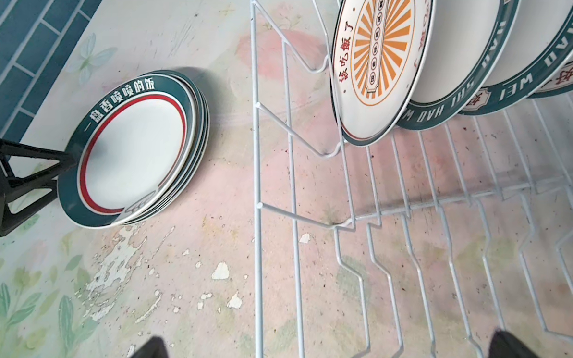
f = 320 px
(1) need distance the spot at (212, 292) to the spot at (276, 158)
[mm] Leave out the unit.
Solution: 154
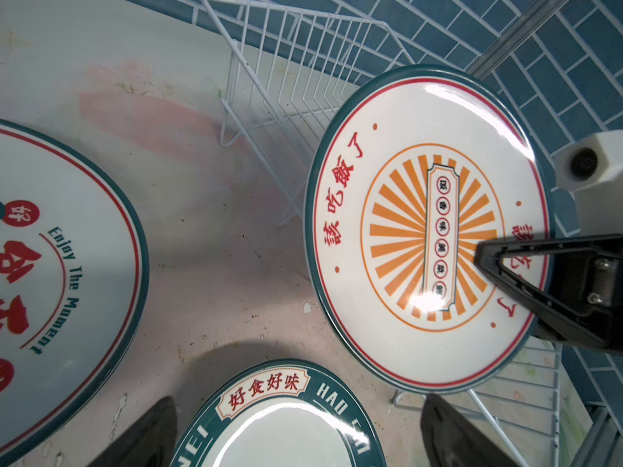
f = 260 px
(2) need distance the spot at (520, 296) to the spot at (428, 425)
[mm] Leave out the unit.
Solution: 126
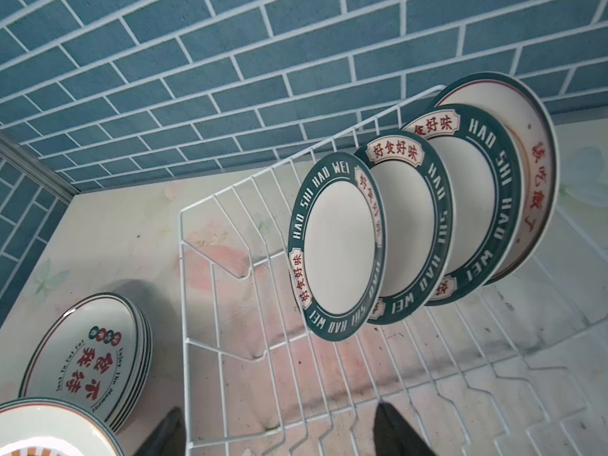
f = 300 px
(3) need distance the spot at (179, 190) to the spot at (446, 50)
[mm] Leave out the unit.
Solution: 474
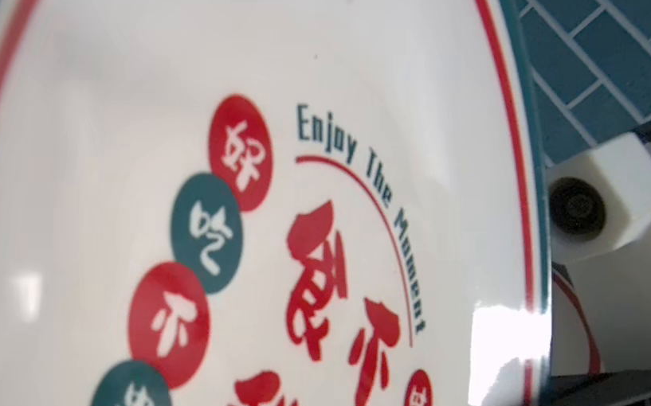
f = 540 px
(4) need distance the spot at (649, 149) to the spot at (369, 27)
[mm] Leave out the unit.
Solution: 103
